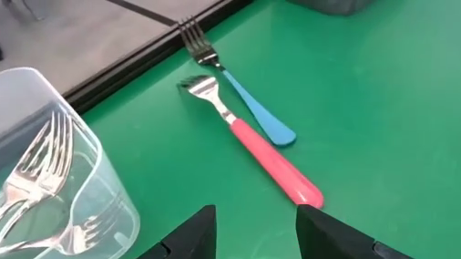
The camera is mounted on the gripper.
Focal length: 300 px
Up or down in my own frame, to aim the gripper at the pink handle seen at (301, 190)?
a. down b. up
a. down
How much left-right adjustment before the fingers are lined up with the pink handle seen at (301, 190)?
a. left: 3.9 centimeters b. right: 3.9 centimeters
b. right: 3.9 centimeters
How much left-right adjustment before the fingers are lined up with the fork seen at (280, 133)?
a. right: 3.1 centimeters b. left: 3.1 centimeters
a. right: 3.1 centimeters
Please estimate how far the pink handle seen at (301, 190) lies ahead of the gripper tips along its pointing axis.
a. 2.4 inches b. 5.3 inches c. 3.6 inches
c. 3.6 inches
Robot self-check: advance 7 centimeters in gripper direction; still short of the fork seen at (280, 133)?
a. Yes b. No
a. Yes
